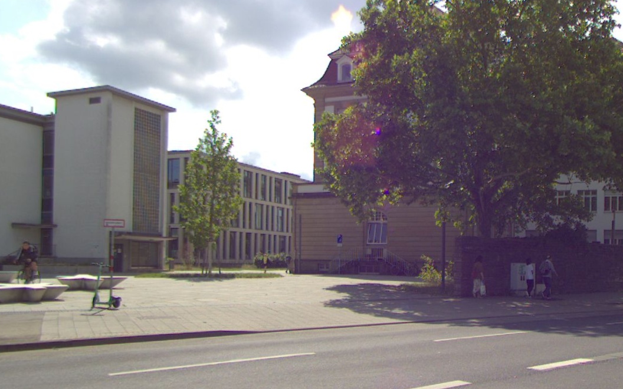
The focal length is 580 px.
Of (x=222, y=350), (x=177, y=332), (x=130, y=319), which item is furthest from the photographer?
(x=130, y=319)

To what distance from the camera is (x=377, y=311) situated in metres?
16.1

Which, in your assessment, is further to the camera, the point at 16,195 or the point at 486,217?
the point at 16,195

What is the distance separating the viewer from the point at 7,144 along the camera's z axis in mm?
46414

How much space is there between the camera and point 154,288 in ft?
70.3

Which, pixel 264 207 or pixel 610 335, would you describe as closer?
pixel 610 335

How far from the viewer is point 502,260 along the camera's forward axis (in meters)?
23.3

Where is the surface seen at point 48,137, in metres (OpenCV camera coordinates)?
(-21.00, -4.24, 51.48)

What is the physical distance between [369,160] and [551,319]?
12469mm

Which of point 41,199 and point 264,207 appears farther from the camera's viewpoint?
point 264,207

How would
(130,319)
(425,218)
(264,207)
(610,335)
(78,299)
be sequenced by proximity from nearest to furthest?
(610,335) < (130,319) < (78,299) < (425,218) < (264,207)

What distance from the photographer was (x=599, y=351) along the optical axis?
8702 millimetres

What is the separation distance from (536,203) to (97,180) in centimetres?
3135

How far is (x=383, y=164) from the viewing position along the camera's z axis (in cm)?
2523

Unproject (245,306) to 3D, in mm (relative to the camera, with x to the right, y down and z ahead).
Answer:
(-1791, 3020, 16392)

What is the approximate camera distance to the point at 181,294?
1970cm

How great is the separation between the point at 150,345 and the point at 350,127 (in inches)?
551

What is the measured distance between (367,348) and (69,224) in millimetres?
40800

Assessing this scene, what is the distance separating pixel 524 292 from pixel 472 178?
6876 millimetres

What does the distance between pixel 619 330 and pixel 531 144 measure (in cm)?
985

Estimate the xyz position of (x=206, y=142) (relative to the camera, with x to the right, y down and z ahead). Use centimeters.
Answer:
(-588, -278, 3519)

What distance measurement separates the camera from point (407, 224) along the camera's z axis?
4198 centimetres

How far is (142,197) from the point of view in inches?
1903
